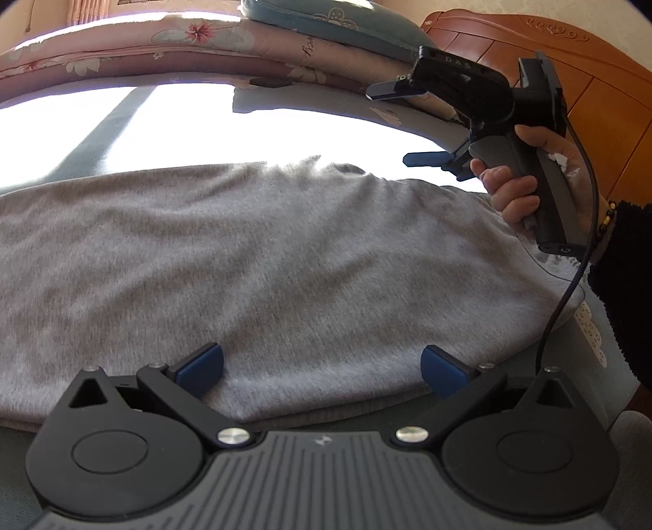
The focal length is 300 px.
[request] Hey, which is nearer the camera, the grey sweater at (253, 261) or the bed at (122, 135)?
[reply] the grey sweater
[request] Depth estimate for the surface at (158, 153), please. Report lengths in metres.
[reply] 0.279 metres
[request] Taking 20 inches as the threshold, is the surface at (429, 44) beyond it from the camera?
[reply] yes
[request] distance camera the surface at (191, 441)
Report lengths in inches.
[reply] 2.3 inches
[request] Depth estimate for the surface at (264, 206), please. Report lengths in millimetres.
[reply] 239 millimetres
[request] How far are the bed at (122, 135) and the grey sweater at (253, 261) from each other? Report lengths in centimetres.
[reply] 29.3 centimetres
